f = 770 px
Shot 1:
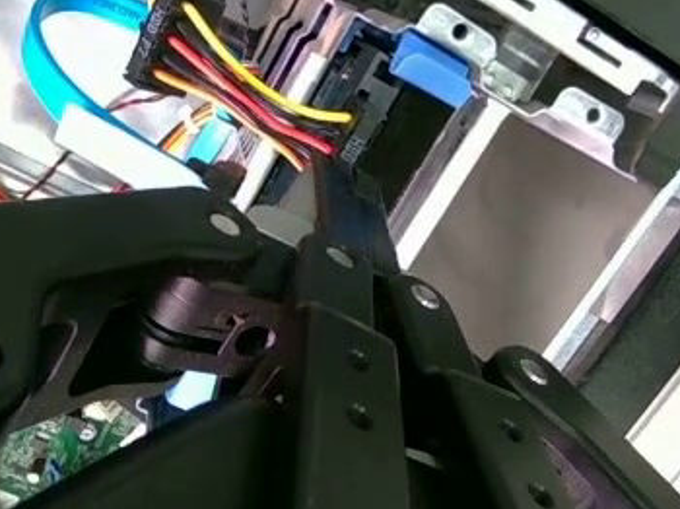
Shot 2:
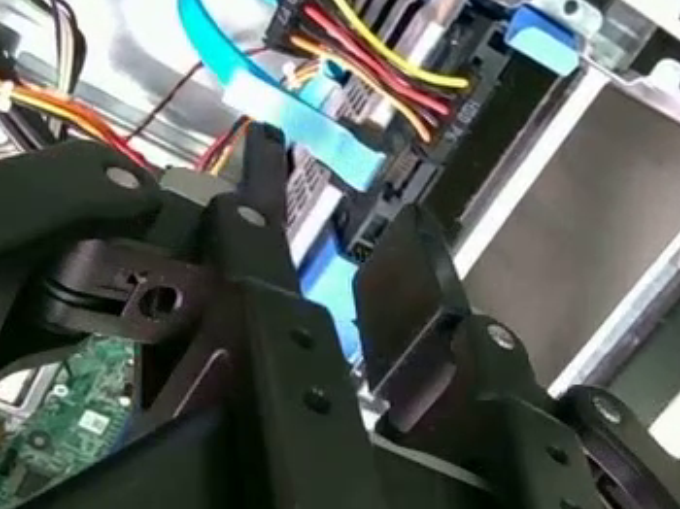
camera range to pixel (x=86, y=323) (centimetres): 10.6
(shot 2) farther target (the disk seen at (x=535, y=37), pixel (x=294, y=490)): disk seen at (x=535, y=37)
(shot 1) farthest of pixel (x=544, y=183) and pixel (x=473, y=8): pixel (x=544, y=183)
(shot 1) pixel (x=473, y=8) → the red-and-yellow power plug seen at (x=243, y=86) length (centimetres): 4.9
